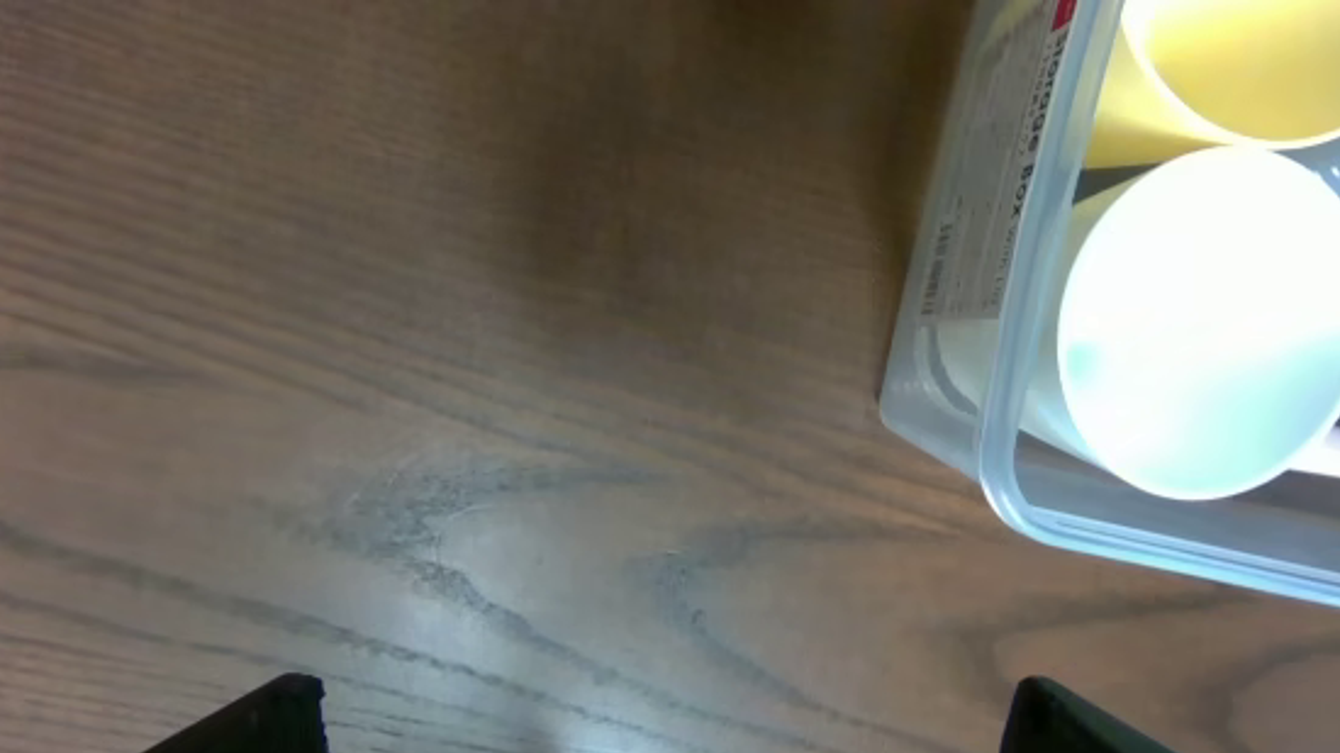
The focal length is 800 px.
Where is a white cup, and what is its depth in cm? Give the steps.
Pixel: (1209, 327)
Edges: (1214, 150), (1226, 495)
Span in pixels = sqrt((1226 - 1214)^2 + (495 - 150)^2) = 345 px
True span: about 7.6 cm
Distance = focal length * true span / span in pixels = 800 * 7.6 / 345 = 17.6 cm
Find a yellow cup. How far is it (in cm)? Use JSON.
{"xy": [1268, 74], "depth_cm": 19.3}
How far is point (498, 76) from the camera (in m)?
0.236
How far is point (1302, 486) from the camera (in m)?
0.281
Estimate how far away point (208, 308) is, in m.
0.237
